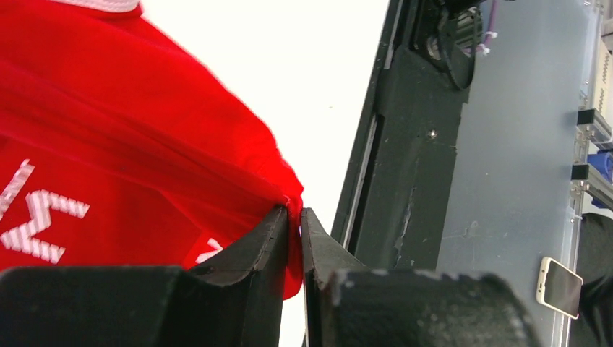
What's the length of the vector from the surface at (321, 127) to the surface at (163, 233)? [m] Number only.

0.165

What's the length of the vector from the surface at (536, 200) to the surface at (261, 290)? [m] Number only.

0.615

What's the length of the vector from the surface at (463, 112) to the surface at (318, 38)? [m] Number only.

0.239

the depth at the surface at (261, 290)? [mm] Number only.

73

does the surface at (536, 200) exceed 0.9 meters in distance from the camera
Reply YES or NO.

NO

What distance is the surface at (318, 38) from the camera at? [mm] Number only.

297

